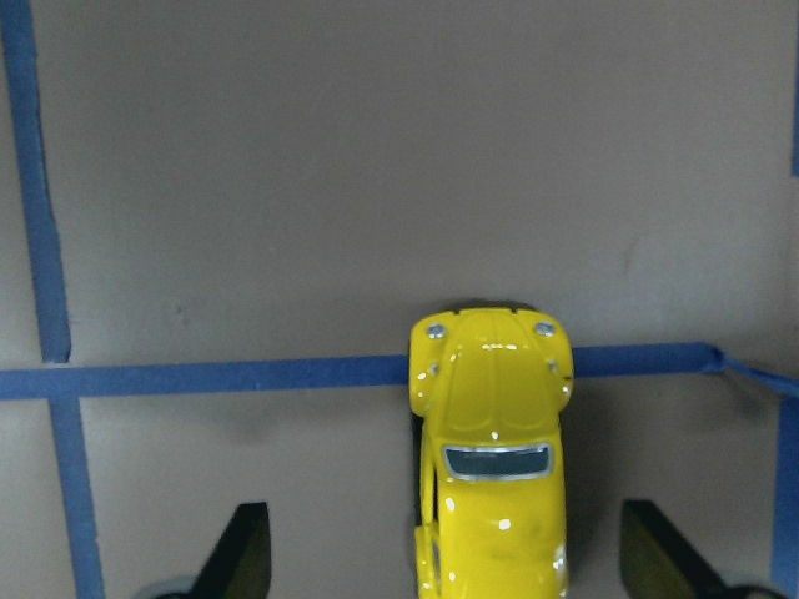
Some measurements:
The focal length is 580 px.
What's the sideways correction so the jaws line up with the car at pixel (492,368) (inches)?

To be in line with the car at pixel (492,368), the fingertips should slide 0.5 in to the right.

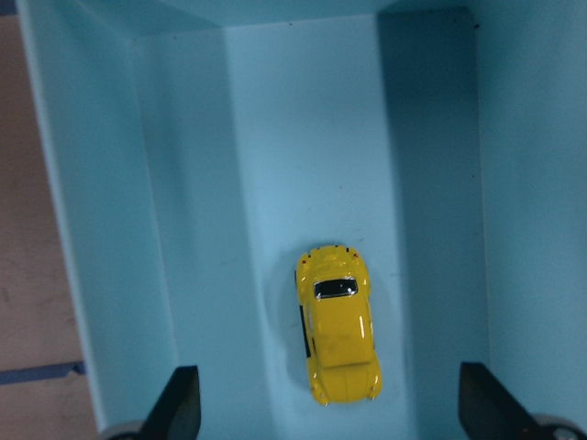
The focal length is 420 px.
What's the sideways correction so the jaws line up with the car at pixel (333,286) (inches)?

To be in line with the car at pixel (333,286), the fingertips should slide 0.4 in to the right.

